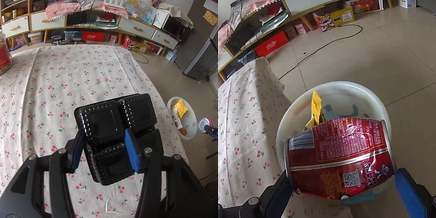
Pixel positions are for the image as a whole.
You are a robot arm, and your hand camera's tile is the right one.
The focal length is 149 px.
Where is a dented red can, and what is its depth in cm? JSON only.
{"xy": [340, 154], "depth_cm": 10.5}
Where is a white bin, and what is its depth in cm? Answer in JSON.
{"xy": [345, 86], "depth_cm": 25.0}
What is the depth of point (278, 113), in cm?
34.8
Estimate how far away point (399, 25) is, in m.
0.811
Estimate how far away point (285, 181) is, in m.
0.094
